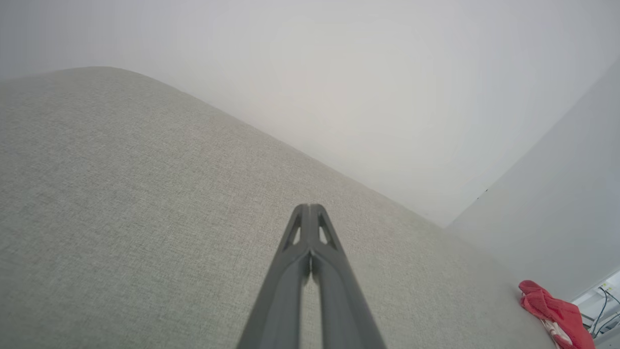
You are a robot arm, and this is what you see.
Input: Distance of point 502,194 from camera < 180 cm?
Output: yes
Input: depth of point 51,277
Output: approximately 15.5 cm
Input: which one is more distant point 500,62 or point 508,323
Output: point 500,62
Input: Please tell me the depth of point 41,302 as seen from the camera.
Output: approximately 14.4 cm
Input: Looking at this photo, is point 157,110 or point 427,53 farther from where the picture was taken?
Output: point 427,53
